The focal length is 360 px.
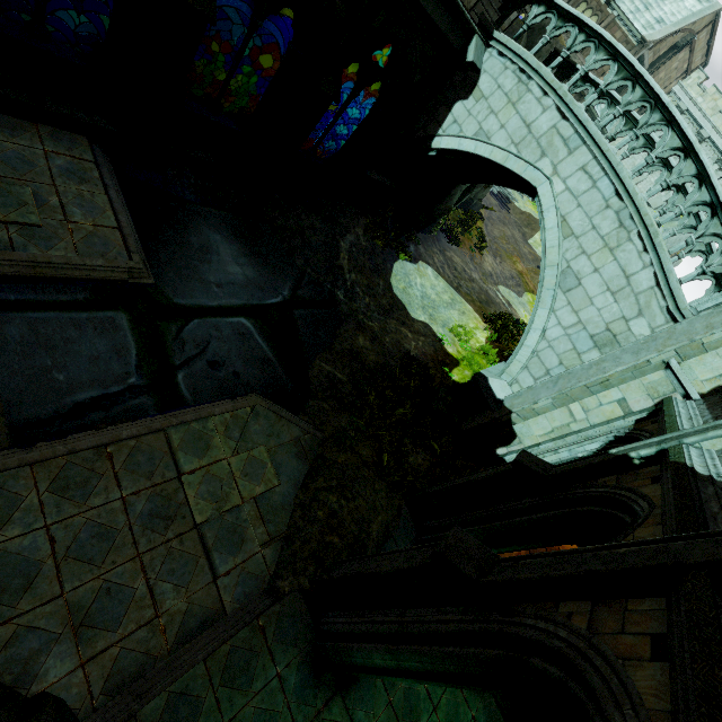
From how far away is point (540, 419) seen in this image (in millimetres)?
9695

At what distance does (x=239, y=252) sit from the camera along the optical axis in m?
9.17

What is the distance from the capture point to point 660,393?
8062 millimetres

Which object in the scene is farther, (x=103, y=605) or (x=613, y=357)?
(x=613, y=357)

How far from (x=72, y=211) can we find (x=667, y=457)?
10.4 m

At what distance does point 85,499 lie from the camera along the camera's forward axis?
4754mm

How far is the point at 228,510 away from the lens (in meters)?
5.84

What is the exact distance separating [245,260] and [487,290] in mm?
15255

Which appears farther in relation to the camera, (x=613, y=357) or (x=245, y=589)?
(x=613, y=357)

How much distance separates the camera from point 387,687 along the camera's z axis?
239 inches

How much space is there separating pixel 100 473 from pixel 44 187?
510 centimetres

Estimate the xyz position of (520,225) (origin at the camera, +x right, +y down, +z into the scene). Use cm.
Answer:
(1567, -1334, 3544)

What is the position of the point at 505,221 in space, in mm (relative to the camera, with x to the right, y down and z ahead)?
(13327, -12808, 33188)

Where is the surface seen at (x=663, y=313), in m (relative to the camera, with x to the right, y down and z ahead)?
(6.76, -1.07, 8.06)

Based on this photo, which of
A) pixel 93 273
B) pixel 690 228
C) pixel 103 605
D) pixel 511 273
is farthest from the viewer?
pixel 511 273

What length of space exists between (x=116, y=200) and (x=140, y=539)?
622 centimetres

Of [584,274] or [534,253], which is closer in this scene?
[584,274]

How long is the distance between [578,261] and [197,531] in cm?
995

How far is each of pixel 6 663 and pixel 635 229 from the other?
490 inches

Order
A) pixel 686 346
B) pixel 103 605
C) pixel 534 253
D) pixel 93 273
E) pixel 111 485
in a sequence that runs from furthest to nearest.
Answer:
pixel 534 253 > pixel 686 346 > pixel 93 273 > pixel 111 485 > pixel 103 605

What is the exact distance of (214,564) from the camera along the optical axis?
534cm

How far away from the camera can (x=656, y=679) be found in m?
2.41

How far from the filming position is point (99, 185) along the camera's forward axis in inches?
276
